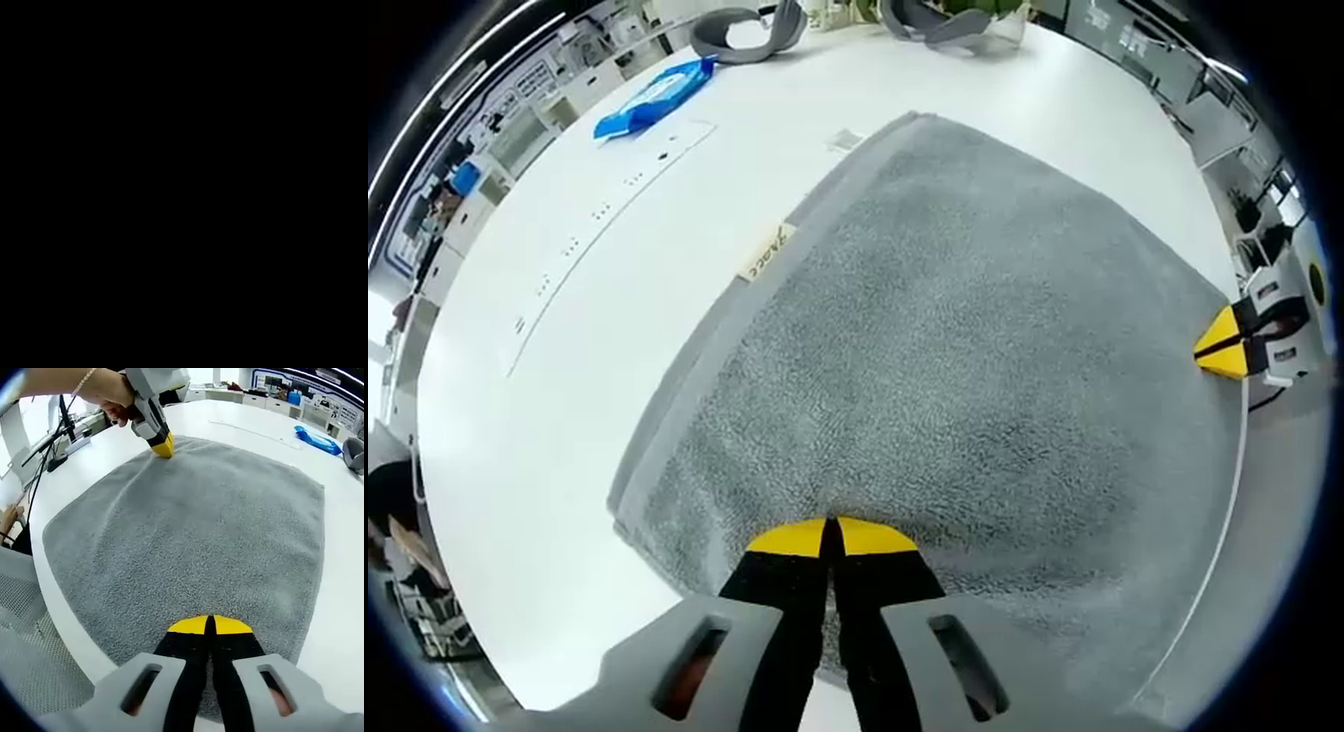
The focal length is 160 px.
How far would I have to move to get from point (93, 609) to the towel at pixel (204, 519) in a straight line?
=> 0.147 meters.
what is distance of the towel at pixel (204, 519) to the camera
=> 0.167 meters.
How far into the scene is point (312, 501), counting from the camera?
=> 0.168 meters.
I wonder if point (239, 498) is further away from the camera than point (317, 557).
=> Yes.
